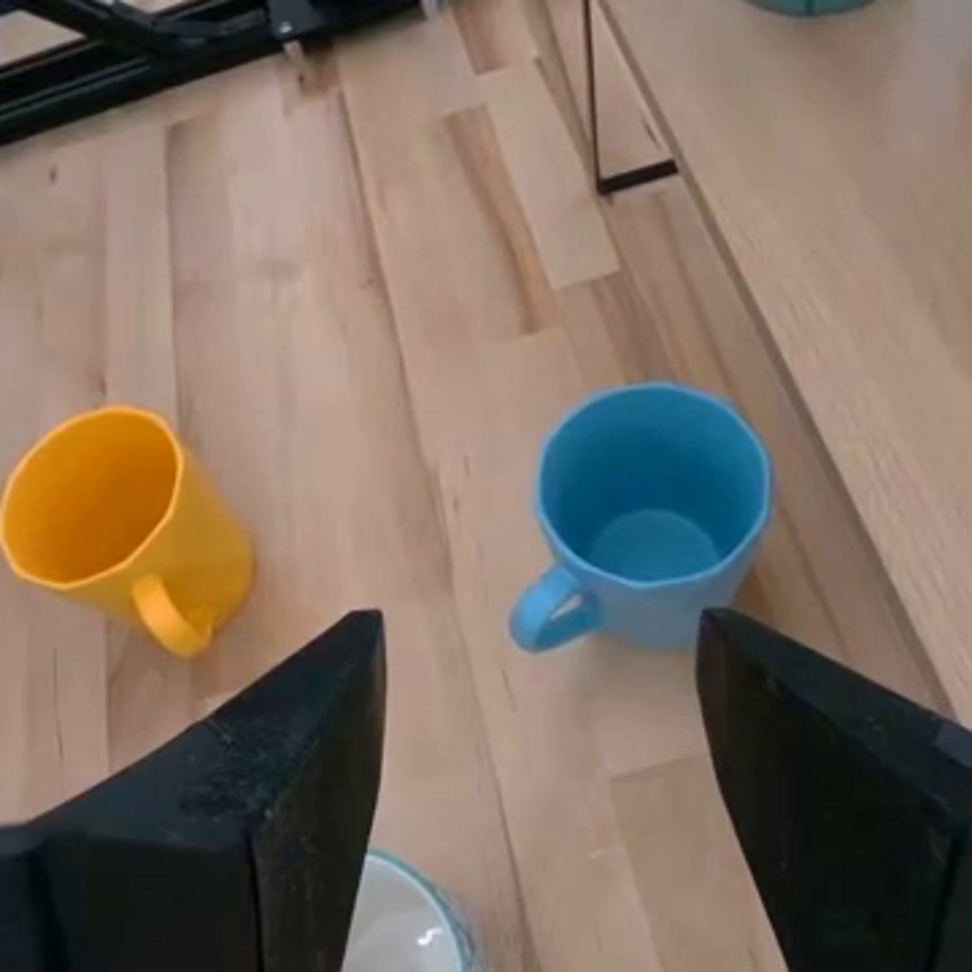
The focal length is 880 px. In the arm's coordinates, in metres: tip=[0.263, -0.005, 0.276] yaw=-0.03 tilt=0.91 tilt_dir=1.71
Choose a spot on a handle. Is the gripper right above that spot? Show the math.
Handle: at (549, 622)
Going straight down, the gripper lands at: (644, 901)
Offset right in the image ~ -0.024 m
Offset up in the image ~ 0.091 m
Image right, in the arm's axes = (cos(yaw), sin(yaw)) = (cos(-0.03), sin(-0.03)) = (1.000, -0.030)
Image up, in the arm's axes = (-sin(yaw), cos(yaw)) = (0.030, 1.000)
Move = offset right * image right + offset up * image up = -0.024 * (1.000, -0.030) + 0.091 * (0.030, 1.000) = (-0.021, 0.092) m
Target = tip + move = (0.263, -0.005) + (-0.021, 0.092) = (0.242, 0.087) m
Length of the move = sqrt((-0.021)**2 + 0.092**2) = 0.094 m
Lined up (within 0.02 m)? 0.094 >= 0.02, so no
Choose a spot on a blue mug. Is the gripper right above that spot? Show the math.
Blue mug: at (652, 484)
Going straight down, the gripper lands at: (644, 901)
Offset right in the image ~ 0.022 m
Offset up in the image ~ 0.169 m
Image right, in the arm's axes = (cos(yaw), sin(yaw)) = (cos(-0.03), sin(-0.03)) = (1.000, -0.030)
Image up, in the arm's axes = (-sin(yaw), cos(yaw)) = (0.030, 1.000)
Move = offset right * image right + offset up * image up = 0.022 * (1.000, -0.030) + 0.169 * (0.030, 1.000) = (0.027, 0.168) m
Target = tip + move = (0.263, -0.005) + (0.027, 0.168) = (0.290, 0.163) m
Length of the move = sqrt(0.027**2 + 0.168**2) = 0.170 m
Lined up (within 0.02 m)? 0.170 >= 0.02, so no
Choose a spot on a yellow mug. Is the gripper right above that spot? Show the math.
Yellow mug: at (179, 571)
Going straight down, the gripper lands at: (644, 901)
Offset right in the image ~ -0.188 m
Offset up in the image ~ 0.129 m
Image right, in the arm's axes = (cos(yaw), sin(yaw)) = (cos(-0.03), sin(-0.03)) = (1.000, -0.030)
Image up, in the arm's axes = (-sin(yaw), cos(yaw)) = (0.030, 1.000)
Move = offset right * image right + offset up * image up = -0.188 * (1.000, -0.030) + 0.129 * (0.030, 1.000) = (-0.184, 0.135) m
Target = tip + move = (0.263, -0.005) + (-0.184, 0.135) = (0.079, 0.130) m
Length of the move = sqrt((-0.184)**2 + 0.135**2) = 0.228 m
Lined up (within 0.02 m)? 0.228 >= 0.02, so no
